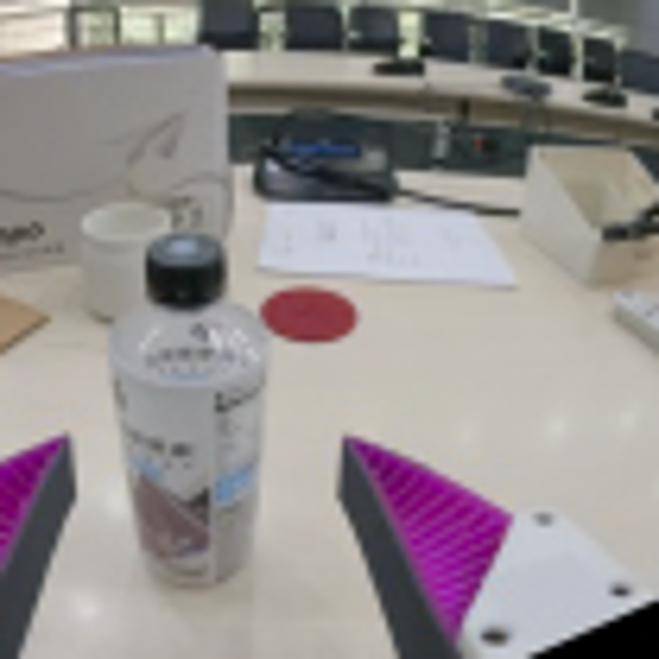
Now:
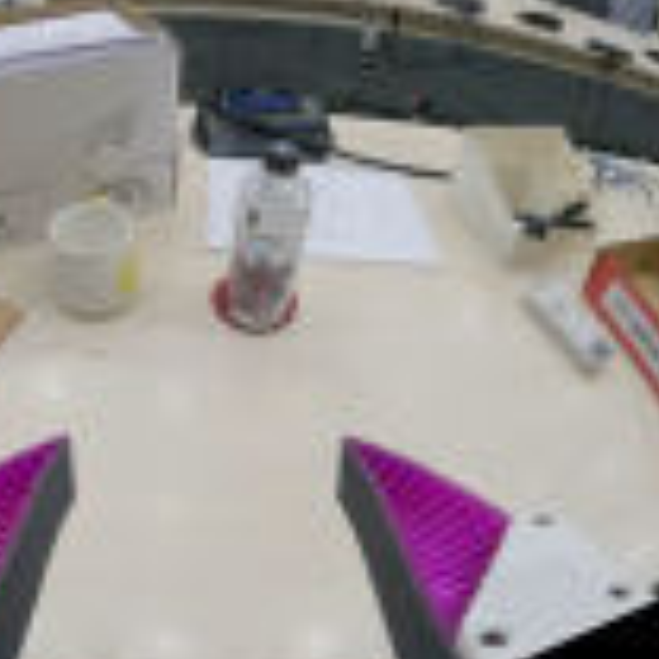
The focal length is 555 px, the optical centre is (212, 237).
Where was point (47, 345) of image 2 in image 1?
[68, 345]
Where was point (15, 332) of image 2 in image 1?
[37, 333]
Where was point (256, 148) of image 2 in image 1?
[317, 193]
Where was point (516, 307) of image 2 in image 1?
[604, 320]
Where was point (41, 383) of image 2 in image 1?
[53, 378]
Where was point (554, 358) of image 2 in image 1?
[652, 364]
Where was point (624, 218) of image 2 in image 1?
out of view
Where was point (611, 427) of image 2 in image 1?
out of view
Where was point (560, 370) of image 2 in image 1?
out of view
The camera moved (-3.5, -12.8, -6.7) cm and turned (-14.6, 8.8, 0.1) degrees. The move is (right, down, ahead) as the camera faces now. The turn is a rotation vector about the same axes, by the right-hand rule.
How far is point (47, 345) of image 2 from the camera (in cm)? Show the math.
In image 1: (68, 345)
Lens distortion: too large to triangulate
Estimated depth ≈ 52.0 cm
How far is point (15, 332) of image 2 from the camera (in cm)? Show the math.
In image 1: (37, 333)
Lens distortion: too large to triangulate
Estimated depth ≈ 52.7 cm
